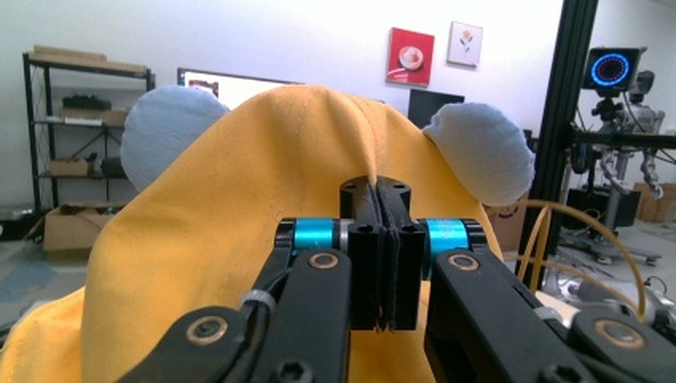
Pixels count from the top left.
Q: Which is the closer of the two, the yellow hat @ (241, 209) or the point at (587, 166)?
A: the yellow hat @ (241, 209)
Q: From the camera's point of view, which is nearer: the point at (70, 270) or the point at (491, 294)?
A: the point at (491, 294)
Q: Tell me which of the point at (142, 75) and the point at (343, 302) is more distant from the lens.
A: the point at (142, 75)
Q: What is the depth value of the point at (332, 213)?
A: approximately 14.9 centimetres
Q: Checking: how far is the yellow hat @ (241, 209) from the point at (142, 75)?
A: approximately 279.1 centimetres
